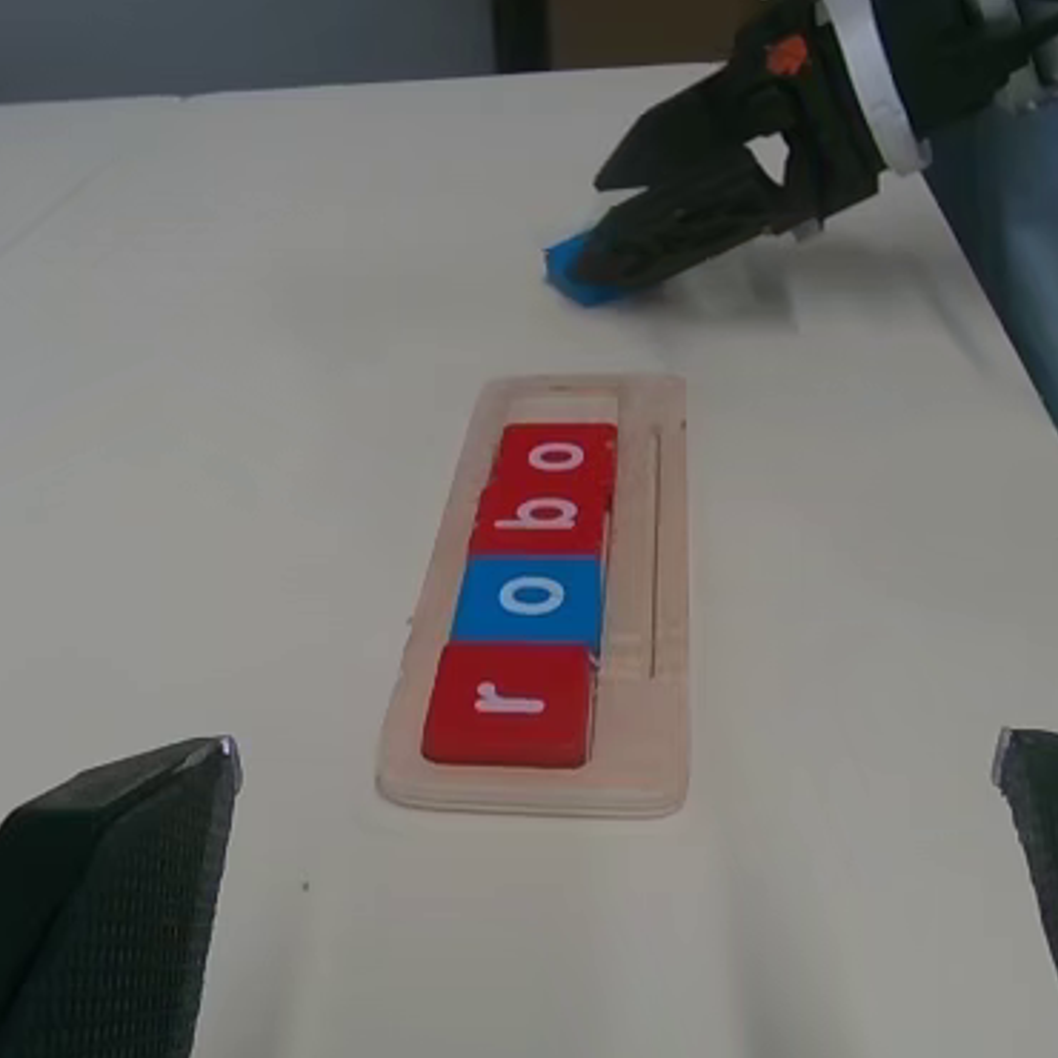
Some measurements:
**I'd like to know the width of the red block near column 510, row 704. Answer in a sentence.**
The red block near column 510, row 704 measures 2.9 centimetres across.

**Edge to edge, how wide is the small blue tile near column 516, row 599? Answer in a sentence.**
Measured across, the small blue tile near column 516, row 599 comes to 2.8 centimetres.

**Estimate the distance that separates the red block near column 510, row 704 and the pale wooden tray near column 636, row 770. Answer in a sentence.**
Measured in 3D, the distance from the red block near column 510, row 704 to the pale wooden tray near column 636, row 770 is 2.5 centimetres.

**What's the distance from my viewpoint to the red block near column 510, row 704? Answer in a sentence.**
Relative to the camera, the red block near column 510, row 704 sits at a depth of 20.1 centimetres.

